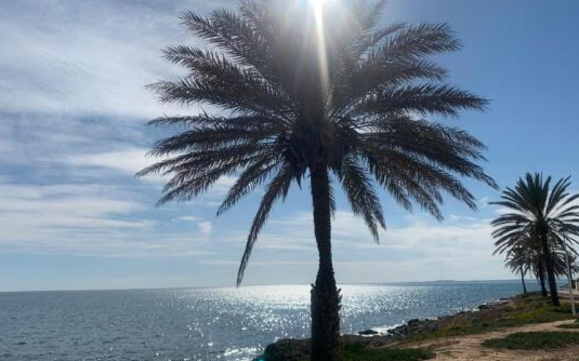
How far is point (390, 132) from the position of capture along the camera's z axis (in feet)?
43.3

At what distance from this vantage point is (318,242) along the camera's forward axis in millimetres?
12757

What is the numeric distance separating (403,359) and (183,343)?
39.3m

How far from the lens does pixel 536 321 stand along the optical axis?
80.9 ft

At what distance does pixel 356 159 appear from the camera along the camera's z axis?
14762mm

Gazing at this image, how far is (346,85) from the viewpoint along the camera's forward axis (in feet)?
42.0

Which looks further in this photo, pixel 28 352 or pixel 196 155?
pixel 28 352

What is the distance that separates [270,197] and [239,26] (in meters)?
4.69

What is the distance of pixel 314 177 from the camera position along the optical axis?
511 inches

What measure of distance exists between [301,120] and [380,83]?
86.7 inches

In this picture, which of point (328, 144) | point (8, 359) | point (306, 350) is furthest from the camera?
point (8, 359)

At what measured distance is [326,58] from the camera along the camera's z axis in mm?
12389

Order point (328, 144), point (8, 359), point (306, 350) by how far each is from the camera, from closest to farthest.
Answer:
point (328, 144) < point (306, 350) < point (8, 359)

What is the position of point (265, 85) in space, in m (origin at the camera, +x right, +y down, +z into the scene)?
(-0.58, -2.31, 12.85)

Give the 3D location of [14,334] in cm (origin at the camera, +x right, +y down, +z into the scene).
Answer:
(-3101, 1737, 6080)

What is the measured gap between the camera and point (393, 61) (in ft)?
42.7

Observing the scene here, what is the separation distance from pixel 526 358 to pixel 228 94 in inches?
406

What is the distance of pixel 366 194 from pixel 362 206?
2.16ft

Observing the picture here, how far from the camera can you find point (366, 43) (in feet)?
43.2

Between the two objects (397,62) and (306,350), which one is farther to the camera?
(306,350)

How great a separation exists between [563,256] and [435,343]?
70.0 ft

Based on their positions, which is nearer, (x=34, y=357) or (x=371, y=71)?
(x=371, y=71)

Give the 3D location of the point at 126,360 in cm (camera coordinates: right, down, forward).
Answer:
(-1188, 1309, 3908)
